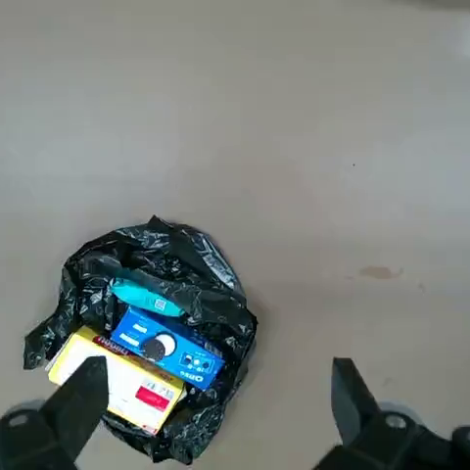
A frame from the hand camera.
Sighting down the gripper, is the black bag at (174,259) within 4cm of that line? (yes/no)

No.

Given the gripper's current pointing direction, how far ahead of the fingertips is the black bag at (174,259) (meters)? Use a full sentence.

The gripper's remaining advance to be level with the black bag at (174,259) is 0.396m.

